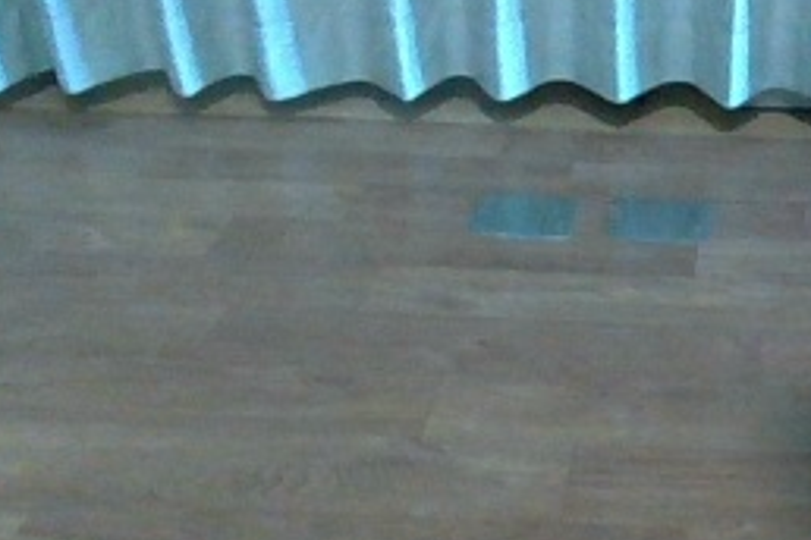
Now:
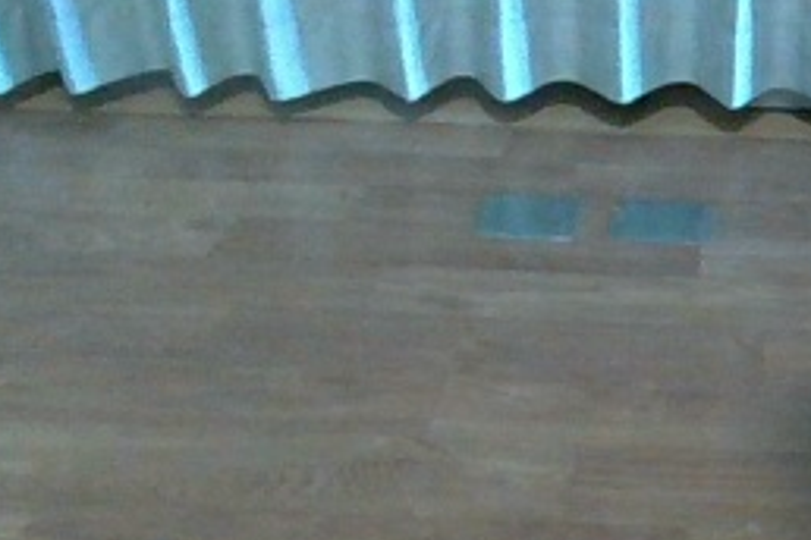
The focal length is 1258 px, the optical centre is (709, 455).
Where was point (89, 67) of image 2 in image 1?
[85, 67]
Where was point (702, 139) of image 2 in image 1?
[699, 139]
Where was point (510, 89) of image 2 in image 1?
[507, 88]
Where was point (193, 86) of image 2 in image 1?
[189, 85]
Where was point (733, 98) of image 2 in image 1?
[730, 98]
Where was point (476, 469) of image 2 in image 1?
[472, 469]
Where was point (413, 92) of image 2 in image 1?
[409, 92]
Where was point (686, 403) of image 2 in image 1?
[683, 403]
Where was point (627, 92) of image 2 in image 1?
[623, 92]
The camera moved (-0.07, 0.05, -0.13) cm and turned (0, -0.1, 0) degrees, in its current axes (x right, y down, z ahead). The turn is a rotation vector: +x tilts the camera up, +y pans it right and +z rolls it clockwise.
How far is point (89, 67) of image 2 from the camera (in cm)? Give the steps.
Same point in image 1: (85, 67)
Lens distortion: small
Without the rotation = (85, 67) rotated by (0, 0.1, 0) degrees = (88, 67)
Disparity in x = 88 - 89 = -1 px, too small to triangulate
Depth ≈ 189.2 cm
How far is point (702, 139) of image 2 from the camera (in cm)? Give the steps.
Same point in image 1: (699, 139)
Lens distortion: small
Without the rotation = (699, 139) rotated by (0, 0.1, 0) degrees = (701, 139)
Disparity in x = 701 - 702 = -1 px, too small to triangulate
Depth ≈ 186.9 cm
